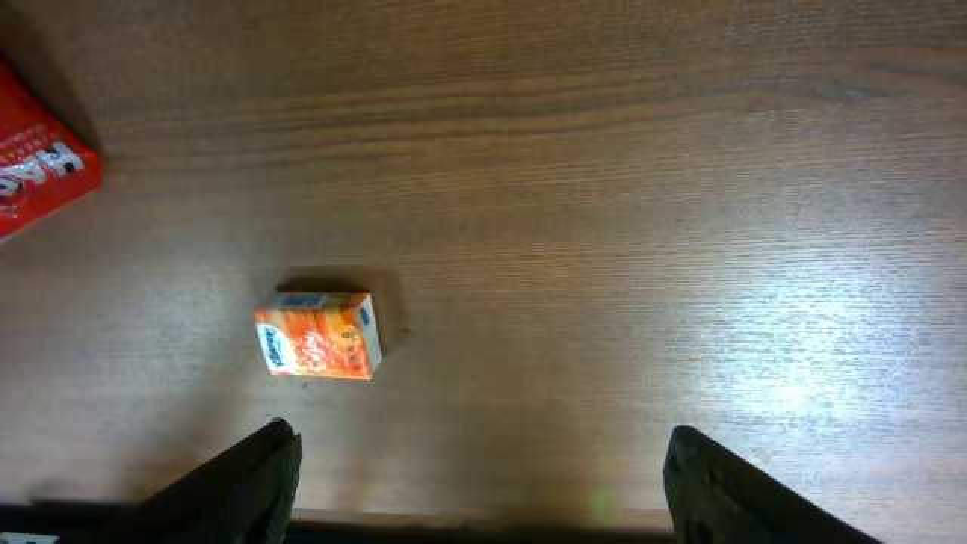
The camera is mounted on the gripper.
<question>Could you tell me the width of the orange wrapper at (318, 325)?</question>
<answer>Approximately 54 mm.</answer>
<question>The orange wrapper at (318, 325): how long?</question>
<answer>Roughly 76 mm.</answer>
